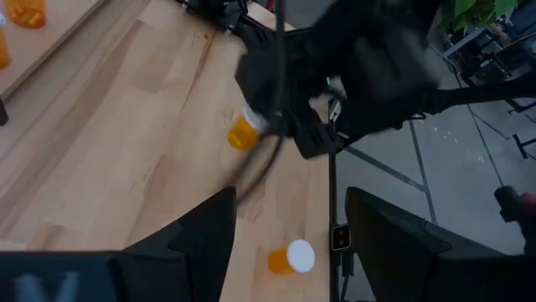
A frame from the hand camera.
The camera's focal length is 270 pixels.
Operator: Robot, how far are your fingertips from the white cap at [300, 252]? Round it.
Robot: 31 centimetres
Operator: camera image wise should i go up or down to be aiming at the orange bottle at [27, 19]
Robot: Up
Operator: What lateral correction lines the TCP up with the orange bottle at [27, 19]? Round it.
Robot: Left: 33 centimetres
Operator: Guess how far the orange bottle at [27, 19] is from the lens. Round it.
Robot: 35 centimetres
